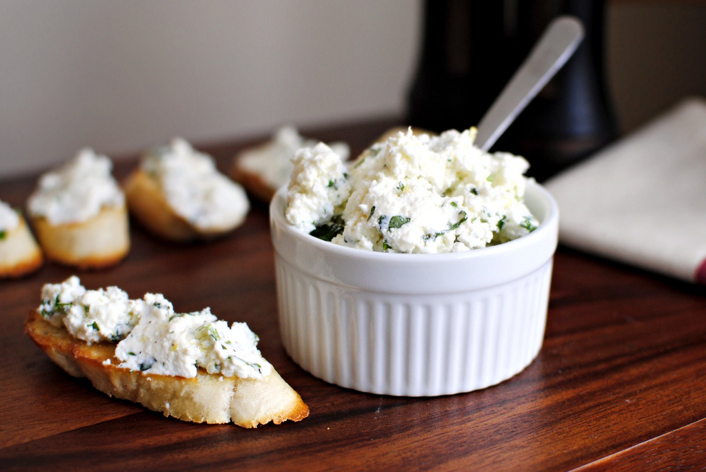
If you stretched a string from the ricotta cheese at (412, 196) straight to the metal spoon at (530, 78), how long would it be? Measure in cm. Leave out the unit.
10.0
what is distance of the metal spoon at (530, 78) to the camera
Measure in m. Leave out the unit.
0.378
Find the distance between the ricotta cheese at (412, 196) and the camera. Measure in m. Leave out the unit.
0.304
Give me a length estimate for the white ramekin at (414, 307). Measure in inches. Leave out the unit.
3.3
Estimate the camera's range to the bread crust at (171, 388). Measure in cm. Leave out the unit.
30.3
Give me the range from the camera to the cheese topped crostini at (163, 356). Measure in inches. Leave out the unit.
12.0
